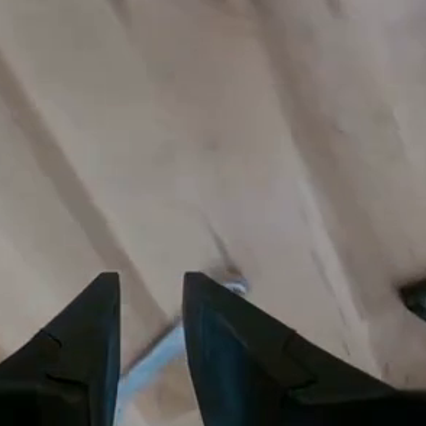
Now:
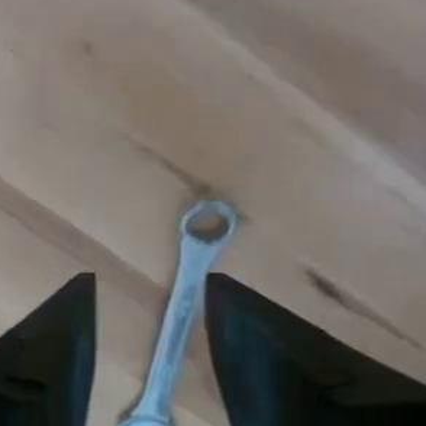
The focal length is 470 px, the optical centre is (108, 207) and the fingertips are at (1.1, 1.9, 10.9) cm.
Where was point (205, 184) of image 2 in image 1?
[237, 269]
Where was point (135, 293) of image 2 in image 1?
[145, 315]
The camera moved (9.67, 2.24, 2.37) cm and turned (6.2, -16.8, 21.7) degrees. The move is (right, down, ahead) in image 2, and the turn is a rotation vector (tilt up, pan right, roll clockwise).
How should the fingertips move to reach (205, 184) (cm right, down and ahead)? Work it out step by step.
Match in image 1: (237, 269)
Lens distortion: small
Without the rotation = (237, 269) rotated by (-6.2, 16.8, -21.7) degrees = (431, 244)
Disparity in x = 431 - 205 = 226 px
Pixels from centre = 431 - 108 = 323 px
Depth = (focal length × move right - pixels from centre × move ahead) / disparity = (470 × 9.67 - 323 × 2.37) / 226 = (4544.9 - 765.51) / 226 = 3779.39 / 226 = 16.7 cm
Right of the camera = (x - centre x) × depth / focal length = (205 - 108) × 16.7 / 470 = 3.4 cm
Down from the camera = (y - centre y) × depth / focal length = (184 - 207) × 16.7 / 470 = -0.8 cm
Offset = (right, down, depth) - fingertips = (3.4, -0.8, 16.7) - (1.1, 1.9, 10.9) = (2.3, -2.7, 5.8) cm
Would closing now pinch that exact spot? no
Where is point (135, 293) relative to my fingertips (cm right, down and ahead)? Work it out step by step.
Match in image 1: (145, 315)
Lens distortion: small
Without the rotation = (145, 315) rotated by (-6.2, 16.8, -21.7) degrees = (345, 329)
Disparity in x = 345 - 135 = 210 px
Pixels from centre = 345 - 108 = 237 px
Depth = (focal length × move right - pixels from centre × move ahead) / disparity = (470 × 9.67 - 237 × 2.37) / 210 = (4544.9 - 561.69) / 210 = 3983.21 / 210 = 19.0 cm
Right of the camera = (x - centre x) × depth / focal length = (135 - 108) × 19.0 / 470 = 1.1 cm
Down from the camera = (y - centre y) × depth / focal length = (293 - 207) × 19.0 / 470 = 3.5 cm
Offset = (right, down, depth) - fingertips = (1.1, 3.5, 19.0) - (1.1, 1.9, 10.9) = (0.0, 1.6, 8.1) cm
Would closing now pinch that exact spot? no
